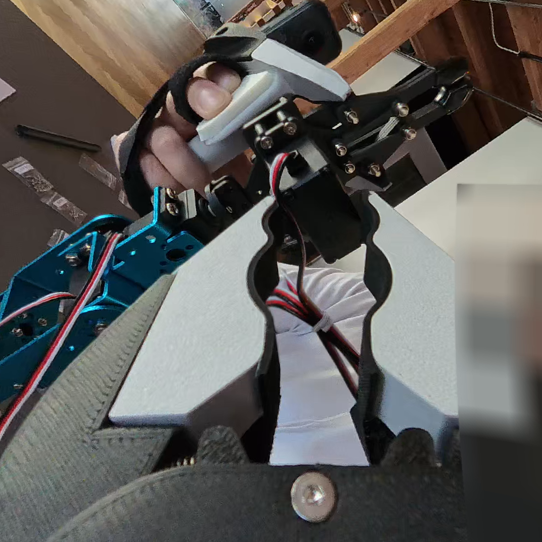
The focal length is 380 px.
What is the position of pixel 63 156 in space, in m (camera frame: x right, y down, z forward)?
(-0.351, -0.206, 0.701)

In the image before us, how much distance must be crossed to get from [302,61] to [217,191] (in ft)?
0.22

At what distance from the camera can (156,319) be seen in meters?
0.09

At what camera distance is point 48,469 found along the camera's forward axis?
0.216 feet

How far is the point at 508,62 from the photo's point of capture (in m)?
3.52

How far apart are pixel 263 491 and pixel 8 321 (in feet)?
0.59

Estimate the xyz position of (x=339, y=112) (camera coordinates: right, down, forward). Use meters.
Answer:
(0.028, -0.065, 0.144)

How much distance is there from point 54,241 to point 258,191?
51.0 centimetres

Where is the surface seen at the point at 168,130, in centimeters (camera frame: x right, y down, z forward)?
(-5.6, -8.2, 21.9)

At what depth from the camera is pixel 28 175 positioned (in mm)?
610

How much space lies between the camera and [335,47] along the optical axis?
0.26m

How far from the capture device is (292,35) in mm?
257

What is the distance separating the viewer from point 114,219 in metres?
0.20

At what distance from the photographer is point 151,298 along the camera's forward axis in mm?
94

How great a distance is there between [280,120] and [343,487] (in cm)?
11.8

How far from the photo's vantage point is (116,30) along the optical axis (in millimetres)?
4581
